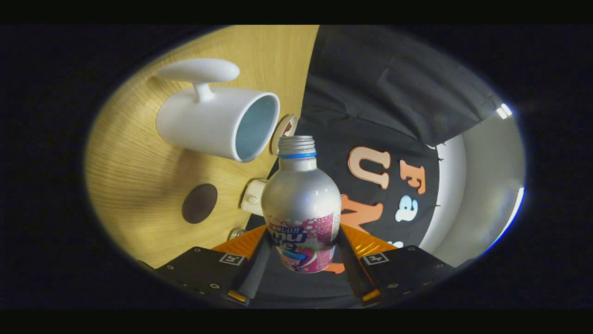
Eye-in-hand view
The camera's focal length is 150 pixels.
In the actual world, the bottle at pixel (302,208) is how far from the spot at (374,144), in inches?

~36.8 inches

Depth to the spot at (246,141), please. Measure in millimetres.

~146 millimetres

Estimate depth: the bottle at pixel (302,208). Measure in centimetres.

~10.0 centimetres

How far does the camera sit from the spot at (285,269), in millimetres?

~689 millimetres

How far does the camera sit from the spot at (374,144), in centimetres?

~87.4 centimetres

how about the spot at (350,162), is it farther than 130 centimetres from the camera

no

